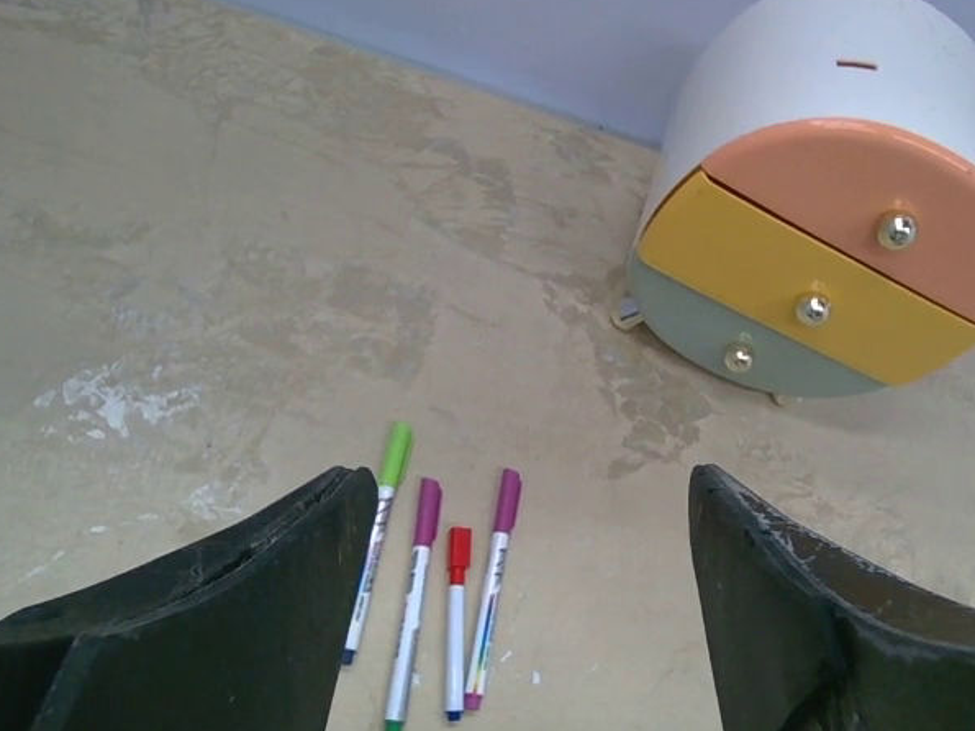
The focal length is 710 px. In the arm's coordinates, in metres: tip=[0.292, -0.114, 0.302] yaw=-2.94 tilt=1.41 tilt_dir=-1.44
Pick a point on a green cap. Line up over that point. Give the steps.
Green cap: at (399, 449)
Spot straight below the gripper: (340, 670)
Offset right in the picture ≈ 0.013 m
Offset up in the picture ≈ 0.125 m
Picture right, in the arm's axes = (cos(yaw), sin(yaw)) = (cos(-2.94), sin(-2.94)) = (-0.980, -0.200)
Picture up, in the arm's axes = (-sin(yaw), cos(yaw)) = (0.200, -0.980)
Move = offset right · picture right + offset up · picture up = 0.013 · (-0.980, -0.200) + 0.125 · (0.200, -0.980) = (0.012, -0.125) m
Target = tip + move = (0.292, -0.114) + (0.012, -0.125) = (0.304, -0.239) m
Length of the move = √(0.012² + (-0.125)²) = 0.126 m
Lined up before the move (within 0.02 m)? 0.126 ≥ 0.02, so no
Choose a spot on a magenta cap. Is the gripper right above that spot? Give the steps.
Magenta cap: at (426, 512)
Spot straight below the gripper: (340, 670)
Offset right in the picture ≈ 0.035 m
Offset up in the picture ≈ 0.089 m
Picture right, in the arm's axes = (cos(yaw), sin(yaw)) = (cos(-2.94), sin(-2.94)) = (-0.980, -0.200)
Picture up, in the arm's axes = (-sin(yaw), cos(yaw)) = (0.200, -0.980)
Move = offset right · picture right + offset up · picture up = 0.035 · (-0.980, -0.200) + 0.089 · (0.200, -0.980) = (-0.017, -0.094) m
Target = tip + move = (0.292, -0.114) + (-0.017, -0.094) = (0.275, -0.208) m
Length of the move = √((-0.017)² + (-0.094)²) = 0.096 m
Lined up (within 0.02 m)? 0.096 ≥ 0.02, so no
